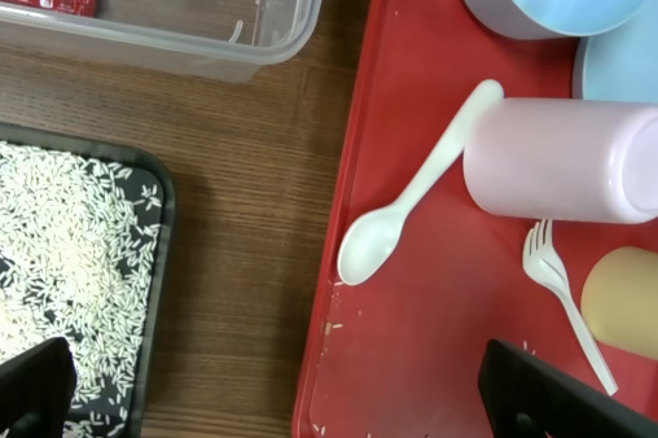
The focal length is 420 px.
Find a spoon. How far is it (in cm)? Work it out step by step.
Location: (373, 235)
Endpoints: (342, 277), (490, 80)
Span in the image = sqrt((490 - 342)^2 + (277 - 80)^2) = 246 px
Actual span: about 15.5 cm
Distance = focal length * actual span / span in the image = 420 * 15.5 / 246 = 26.5 cm
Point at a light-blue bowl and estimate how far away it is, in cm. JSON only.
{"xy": [635, 61], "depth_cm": 28.7}
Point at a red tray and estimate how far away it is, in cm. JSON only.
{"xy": [387, 390], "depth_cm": 28.1}
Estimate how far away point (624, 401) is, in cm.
31.8
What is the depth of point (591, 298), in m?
0.294
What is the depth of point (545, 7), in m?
0.263
